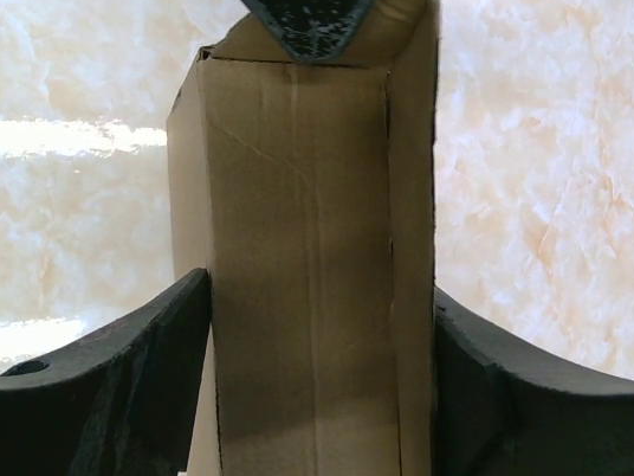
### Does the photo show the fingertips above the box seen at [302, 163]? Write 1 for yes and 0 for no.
0

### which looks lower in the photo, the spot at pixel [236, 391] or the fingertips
the spot at pixel [236, 391]

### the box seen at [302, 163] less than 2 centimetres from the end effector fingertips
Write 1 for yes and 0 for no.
0

